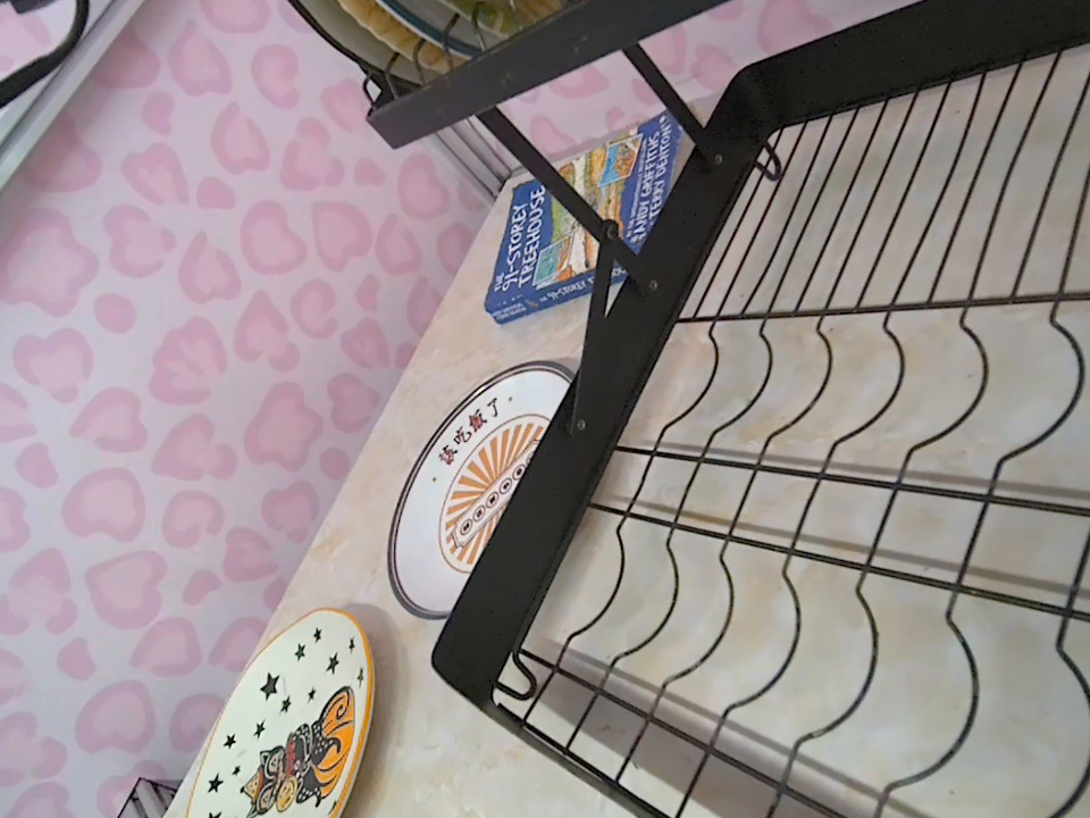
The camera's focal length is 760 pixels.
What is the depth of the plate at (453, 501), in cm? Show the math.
Physical span ≈ 19.6 cm
Opposite edges: (400, 600), (524, 365)
Apparent span = √((524 − 400)² + (600 − 365)²) = 266 px
Depth = focal length × physical span ÷ apparent span = 760 × 19.6 ÷ 266 = 56.0 cm
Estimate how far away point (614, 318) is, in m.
0.47
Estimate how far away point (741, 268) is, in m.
0.50
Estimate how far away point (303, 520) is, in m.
0.84
